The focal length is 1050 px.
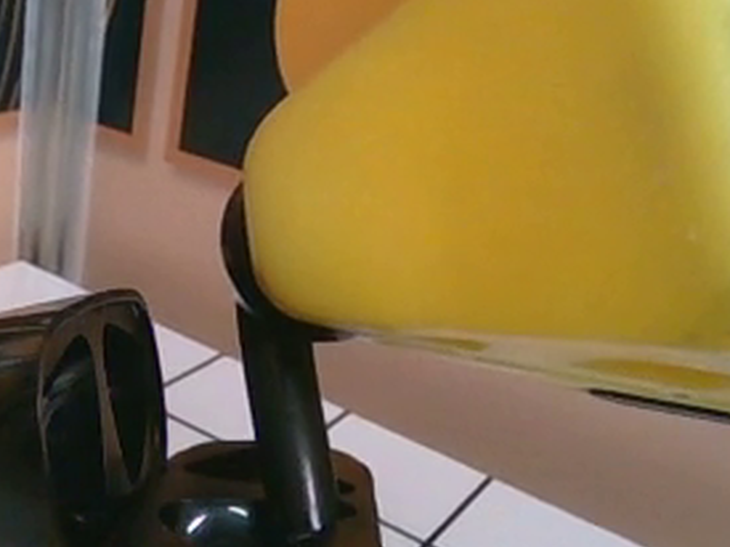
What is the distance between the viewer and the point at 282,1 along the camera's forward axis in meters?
0.706

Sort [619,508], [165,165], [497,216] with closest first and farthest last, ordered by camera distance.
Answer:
1. [497,216]
2. [619,508]
3. [165,165]

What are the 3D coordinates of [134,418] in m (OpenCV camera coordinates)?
(-0.020, 0.013, 0.089)

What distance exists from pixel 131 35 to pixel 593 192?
2.431 ft

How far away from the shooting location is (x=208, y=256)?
0.779 meters

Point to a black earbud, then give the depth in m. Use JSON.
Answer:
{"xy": [285, 415], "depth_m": 0.080}

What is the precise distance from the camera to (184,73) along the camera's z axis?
29.62 inches

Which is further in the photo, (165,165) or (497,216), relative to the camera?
(165,165)

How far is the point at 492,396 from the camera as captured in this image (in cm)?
70.3

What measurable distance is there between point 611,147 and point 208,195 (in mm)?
716

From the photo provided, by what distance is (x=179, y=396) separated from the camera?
25.77 inches

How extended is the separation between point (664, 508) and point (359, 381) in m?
0.213

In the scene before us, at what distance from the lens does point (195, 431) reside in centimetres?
62.2

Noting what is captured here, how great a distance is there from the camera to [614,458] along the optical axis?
676 millimetres

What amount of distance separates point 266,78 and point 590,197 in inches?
26.59

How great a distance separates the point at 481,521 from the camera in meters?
0.599

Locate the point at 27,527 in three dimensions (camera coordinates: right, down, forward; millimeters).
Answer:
(-26, 19, 77)

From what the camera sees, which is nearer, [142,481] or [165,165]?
[142,481]
